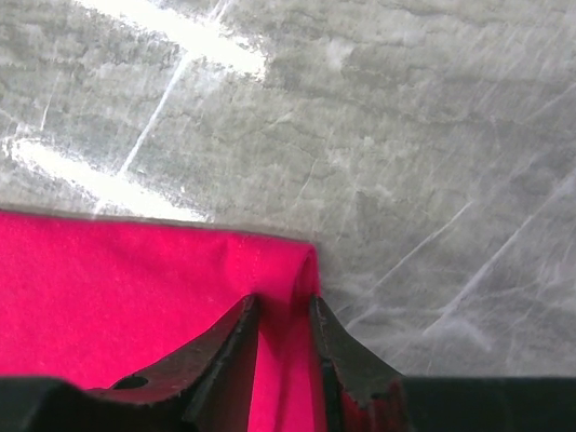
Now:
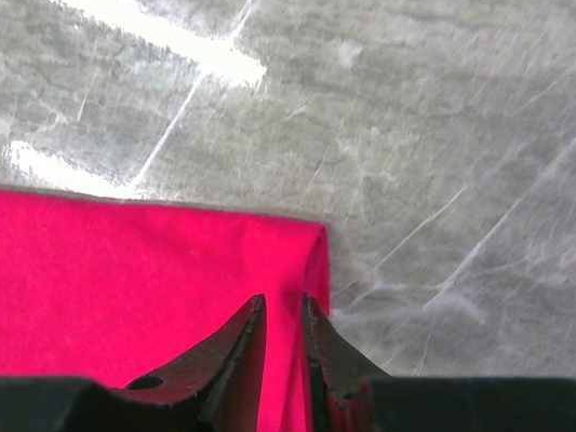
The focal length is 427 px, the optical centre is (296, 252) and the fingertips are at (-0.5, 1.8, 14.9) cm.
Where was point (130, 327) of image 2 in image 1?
[107, 352]
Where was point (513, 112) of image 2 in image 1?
[525, 119]
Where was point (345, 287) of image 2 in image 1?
[337, 311]
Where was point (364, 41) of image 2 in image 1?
[356, 39]
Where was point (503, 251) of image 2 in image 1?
[511, 272]
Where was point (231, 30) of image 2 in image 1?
[206, 28]
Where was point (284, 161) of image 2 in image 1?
[268, 174]
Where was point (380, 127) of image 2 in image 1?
[375, 137]
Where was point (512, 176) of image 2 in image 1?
[523, 191]
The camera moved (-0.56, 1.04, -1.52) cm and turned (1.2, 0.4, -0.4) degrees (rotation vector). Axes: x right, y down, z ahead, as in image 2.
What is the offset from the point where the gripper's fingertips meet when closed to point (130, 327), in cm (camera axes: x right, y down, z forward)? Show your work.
Match in image 1: (107, 352)
Lens distortion: small
Corrected for the turn = (107, 352) rotated by (-1.2, -0.4, 0.4) degrees = (102, 360)
Shift in y = 360 - 327 = 33 px
Pixels from centre = 360 - 252 = 108 px
Depth = (focal length * move down - pixels from centre * move ahead) / shift = (427 * 1.04 - 108 * (-1.52)) / 33 = (444.08 - (-164.16)) / 33 = 608.24 / 33 = 18.4 cm
Right of the camera = (x - centre x) * depth / focal length = (130 - 296) * 18.4 / 427 = -7.2 cm
Down from the camera = (y - centre y) * depth / focal length = (327 - 252) * 18.4 / 427 = 3.2 cm
Offset = (right, down, depth) - fingertips = (-7.2, 3.2, 18.4) - (-0.5, 1.8, 14.9) = (-6.7, 1.4, 3.5) cm
Is that point where the fingertips would close? no
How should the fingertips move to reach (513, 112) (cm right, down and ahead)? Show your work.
Match in image 1: (525, 119)
Lens distortion: small
Corrected for the turn = (525, 119) rotated by (-1.2, -0.4, 0.4) degrees = (521, 131)
Shift in y = 131 - 112 = 19 px
Pixels from centre = 131 - 252 = -121 px
Depth = (focal length * move down - pixels from centre * move ahead) / shift = (427 * 1.04 - (-121) * (-1.52)) / 19 = (444.08 - 183.92) / 19 = 260.16 / 19 = 13.7 cm
Right of the camera = (x - centre x) * depth / focal length = (513 - 296) * 13.7 / 427 = 7.0 cm
Down from the camera = (y - centre y) * depth / focal length = (112 - 252) * 13.7 / 427 = -4.5 cm
Offset = (right, down, depth) - fingertips = (7.0, -4.5, 13.7) - (-0.5, 1.8, 14.9) = (7.5, -6.3, -1.2) cm
Is that point where the fingertips would close? no
